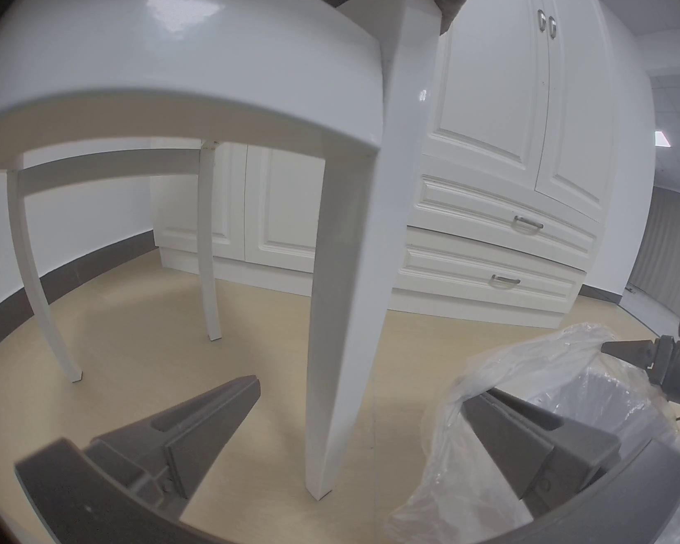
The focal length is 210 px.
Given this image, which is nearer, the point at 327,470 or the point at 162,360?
the point at 327,470

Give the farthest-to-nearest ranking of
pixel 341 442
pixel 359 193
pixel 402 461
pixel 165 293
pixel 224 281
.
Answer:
pixel 224 281 > pixel 165 293 > pixel 402 461 > pixel 341 442 > pixel 359 193

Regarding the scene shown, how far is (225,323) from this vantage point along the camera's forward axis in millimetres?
489

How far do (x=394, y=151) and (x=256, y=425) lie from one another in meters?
0.374

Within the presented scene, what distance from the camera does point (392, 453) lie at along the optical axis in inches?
9.98

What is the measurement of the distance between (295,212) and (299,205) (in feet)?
0.078

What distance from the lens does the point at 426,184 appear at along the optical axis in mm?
481

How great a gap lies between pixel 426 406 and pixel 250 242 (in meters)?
0.603

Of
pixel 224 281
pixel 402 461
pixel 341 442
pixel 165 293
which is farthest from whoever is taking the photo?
pixel 224 281

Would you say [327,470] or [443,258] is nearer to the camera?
[327,470]

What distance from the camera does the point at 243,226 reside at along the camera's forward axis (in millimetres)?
586

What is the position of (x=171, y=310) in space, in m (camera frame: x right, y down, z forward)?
(-0.453, 0.102, 0.485)

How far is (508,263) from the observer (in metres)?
0.529

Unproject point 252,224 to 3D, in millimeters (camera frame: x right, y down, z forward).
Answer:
(-249, -134, 582)

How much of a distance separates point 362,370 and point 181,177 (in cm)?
74.9

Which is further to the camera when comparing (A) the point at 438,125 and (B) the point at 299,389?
(A) the point at 438,125

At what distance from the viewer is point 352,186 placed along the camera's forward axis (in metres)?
0.063

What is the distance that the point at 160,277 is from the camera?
62.5 centimetres

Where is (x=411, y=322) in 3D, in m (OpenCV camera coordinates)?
(0.211, 0.149, 0.603)

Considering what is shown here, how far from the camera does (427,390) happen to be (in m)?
0.372

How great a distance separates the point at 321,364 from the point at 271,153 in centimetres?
56.4

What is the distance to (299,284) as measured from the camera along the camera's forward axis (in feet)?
2.143

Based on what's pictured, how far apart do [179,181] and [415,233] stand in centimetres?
72.0
